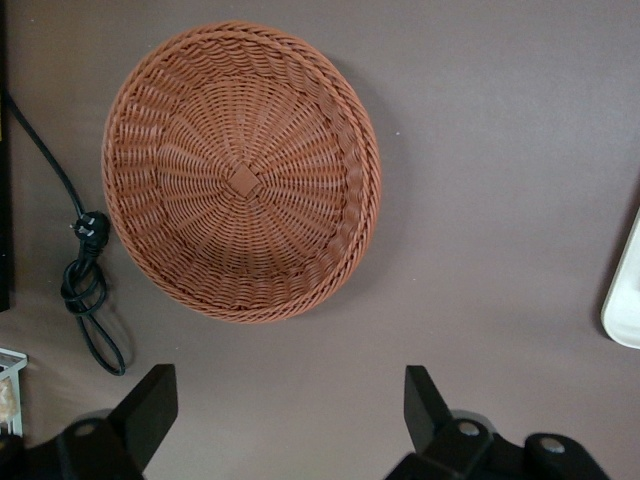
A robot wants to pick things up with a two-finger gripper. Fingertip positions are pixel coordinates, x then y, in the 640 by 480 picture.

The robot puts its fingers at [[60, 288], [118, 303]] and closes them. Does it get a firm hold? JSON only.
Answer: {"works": true}

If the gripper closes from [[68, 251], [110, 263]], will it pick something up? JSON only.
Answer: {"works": true}

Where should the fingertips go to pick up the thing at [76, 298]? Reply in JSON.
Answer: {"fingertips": [[67, 255], [109, 263]]}

